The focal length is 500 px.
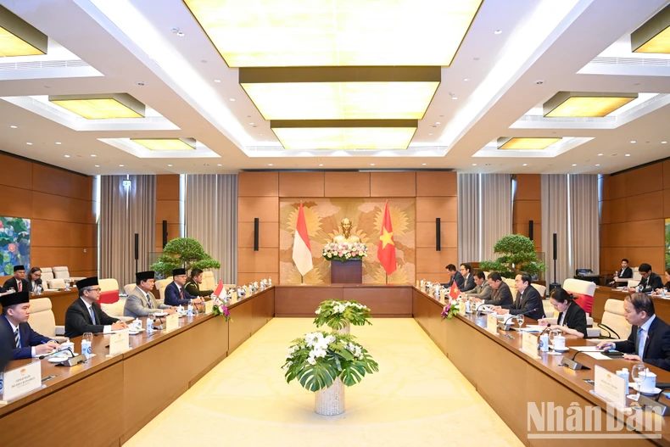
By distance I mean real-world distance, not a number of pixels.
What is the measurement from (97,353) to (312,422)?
5.60ft

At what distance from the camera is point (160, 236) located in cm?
1416

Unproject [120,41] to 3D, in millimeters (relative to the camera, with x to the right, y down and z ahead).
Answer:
(-2141, -1815, 5043)

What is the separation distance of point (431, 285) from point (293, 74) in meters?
4.79

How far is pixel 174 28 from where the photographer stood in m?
5.35

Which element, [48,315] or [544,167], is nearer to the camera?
[48,315]

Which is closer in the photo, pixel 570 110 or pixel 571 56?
pixel 571 56

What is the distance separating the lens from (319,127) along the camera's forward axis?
348 inches

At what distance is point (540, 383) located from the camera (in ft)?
10.6

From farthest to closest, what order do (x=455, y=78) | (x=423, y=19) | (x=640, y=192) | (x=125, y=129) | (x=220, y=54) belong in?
(x=640, y=192)
(x=125, y=129)
(x=455, y=78)
(x=220, y=54)
(x=423, y=19)

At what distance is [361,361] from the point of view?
13.3 ft

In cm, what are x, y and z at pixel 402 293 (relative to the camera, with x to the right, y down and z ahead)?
(137, 143, 1023)

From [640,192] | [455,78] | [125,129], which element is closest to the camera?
[455,78]

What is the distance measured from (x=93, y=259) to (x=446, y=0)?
43.5 ft

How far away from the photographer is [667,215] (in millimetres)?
11391

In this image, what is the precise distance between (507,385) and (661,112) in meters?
5.78

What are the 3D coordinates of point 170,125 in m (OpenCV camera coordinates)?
(-2.87, -1.71, 8.82)

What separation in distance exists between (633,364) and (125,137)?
8813 millimetres

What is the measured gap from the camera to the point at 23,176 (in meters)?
11.5

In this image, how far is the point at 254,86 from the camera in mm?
6582

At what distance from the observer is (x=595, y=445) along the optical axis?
251 centimetres

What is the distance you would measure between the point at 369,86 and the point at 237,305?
349 centimetres

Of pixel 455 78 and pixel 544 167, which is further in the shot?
pixel 544 167
